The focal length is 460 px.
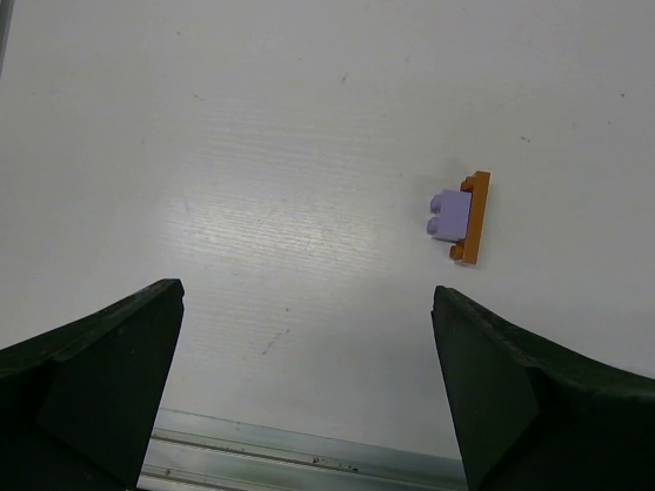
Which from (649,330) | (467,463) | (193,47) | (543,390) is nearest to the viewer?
(543,390)

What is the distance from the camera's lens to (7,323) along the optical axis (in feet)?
1.204

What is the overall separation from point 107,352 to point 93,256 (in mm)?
299

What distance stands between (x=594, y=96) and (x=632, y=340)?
0.179 metres

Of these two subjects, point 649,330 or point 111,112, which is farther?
point 111,112

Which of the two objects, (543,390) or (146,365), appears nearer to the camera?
(543,390)

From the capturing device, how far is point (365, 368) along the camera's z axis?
0.342 metres

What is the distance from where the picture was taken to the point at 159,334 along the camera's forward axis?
0.130 meters

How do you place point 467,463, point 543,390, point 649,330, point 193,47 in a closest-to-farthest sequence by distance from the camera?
point 543,390
point 467,463
point 649,330
point 193,47

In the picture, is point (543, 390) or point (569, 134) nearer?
point (543, 390)

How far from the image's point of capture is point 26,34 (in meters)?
0.382

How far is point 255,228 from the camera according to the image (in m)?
0.354

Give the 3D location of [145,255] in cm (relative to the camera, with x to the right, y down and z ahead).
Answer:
(-14.3, 0.8, 36.0)

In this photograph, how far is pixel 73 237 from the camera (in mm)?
366

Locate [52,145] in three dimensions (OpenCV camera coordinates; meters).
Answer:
(-0.226, -0.082, 0.373)

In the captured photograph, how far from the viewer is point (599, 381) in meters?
0.072

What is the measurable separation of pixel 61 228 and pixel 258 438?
8.99 inches

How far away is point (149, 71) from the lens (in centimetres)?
37.0

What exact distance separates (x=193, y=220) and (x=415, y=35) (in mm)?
224

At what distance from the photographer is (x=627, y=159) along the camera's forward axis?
0.335 metres

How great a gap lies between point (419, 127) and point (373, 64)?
0.202ft

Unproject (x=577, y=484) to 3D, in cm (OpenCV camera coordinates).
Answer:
(3.6, 3.5, 6.7)

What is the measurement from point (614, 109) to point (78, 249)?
16.71 inches
